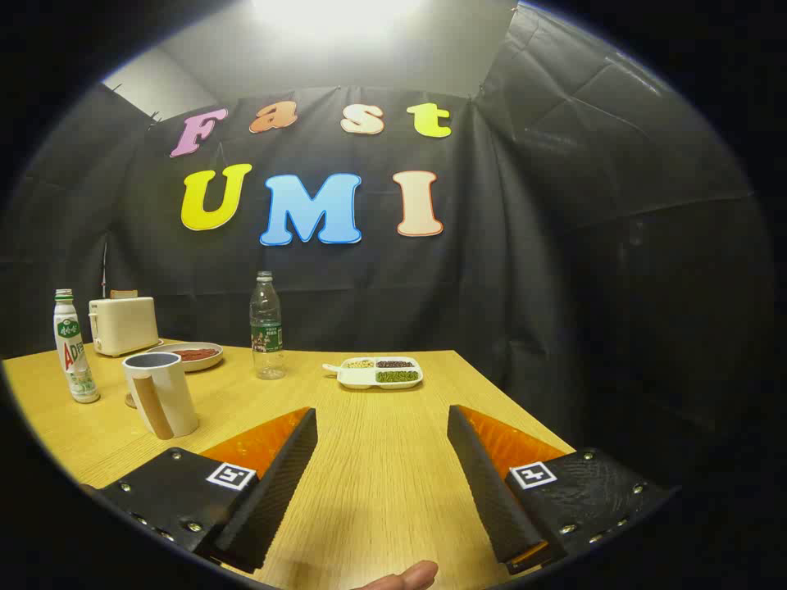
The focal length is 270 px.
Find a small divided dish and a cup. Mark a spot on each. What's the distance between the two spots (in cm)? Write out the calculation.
Small divided dish: pixel (357, 371), depth ≈ 45.8 cm
Cup: pixel (174, 415), depth ≈ 20.8 cm
Difference across the image ≈ 19.0 cm
Depth difference = 45.8 - 20.8 = 25.0 cm
Distance = √(difference across the image² + depth difference²) = √(19.0² + 25.0²) = 31.4 cm
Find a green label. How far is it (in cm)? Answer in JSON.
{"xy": [266, 334], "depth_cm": 47.1}
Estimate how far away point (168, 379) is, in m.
0.213
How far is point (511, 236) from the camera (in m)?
0.820
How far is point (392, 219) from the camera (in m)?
0.910
